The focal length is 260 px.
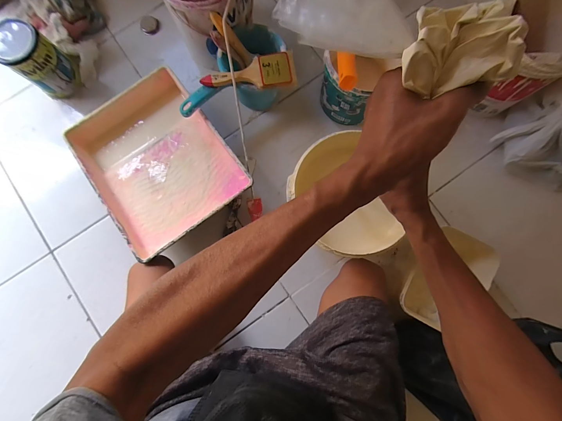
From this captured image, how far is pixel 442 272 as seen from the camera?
0.27 m

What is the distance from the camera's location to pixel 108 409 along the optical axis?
0.14m

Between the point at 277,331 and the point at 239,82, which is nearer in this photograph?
the point at 239,82

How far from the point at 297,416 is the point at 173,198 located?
17.91 inches

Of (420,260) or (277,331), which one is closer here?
(420,260)

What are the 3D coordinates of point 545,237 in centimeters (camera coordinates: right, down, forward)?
(61.9, 6.4, 60.6)

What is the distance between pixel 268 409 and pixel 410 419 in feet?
1.55

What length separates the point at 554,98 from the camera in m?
0.55

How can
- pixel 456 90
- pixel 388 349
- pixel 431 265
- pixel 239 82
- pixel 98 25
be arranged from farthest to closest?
pixel 98 25
pixel 239 82
pixel 388 349
pixel 431 265
pixel 456 90

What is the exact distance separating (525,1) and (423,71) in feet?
1.94

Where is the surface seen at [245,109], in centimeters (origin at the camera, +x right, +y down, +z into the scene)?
(-8.8, -25.4, 65.0)

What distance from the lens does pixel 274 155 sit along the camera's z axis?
65.4cm

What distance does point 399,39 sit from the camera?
18.7 centimetres

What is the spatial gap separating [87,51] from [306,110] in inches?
23.09

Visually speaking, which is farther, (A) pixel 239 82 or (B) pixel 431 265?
(A) pixel 239 82

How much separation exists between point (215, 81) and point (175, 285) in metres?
0.47

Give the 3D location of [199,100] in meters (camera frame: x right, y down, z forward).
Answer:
(-0.168, -0.227, 0.534)

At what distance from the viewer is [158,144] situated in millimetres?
611

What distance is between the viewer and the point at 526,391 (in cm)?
21.5

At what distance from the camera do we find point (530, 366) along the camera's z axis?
0.720ft

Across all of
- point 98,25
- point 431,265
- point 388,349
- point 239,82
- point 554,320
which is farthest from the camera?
point 98,25

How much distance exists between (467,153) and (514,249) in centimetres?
25.2

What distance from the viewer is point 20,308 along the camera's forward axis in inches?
24.27
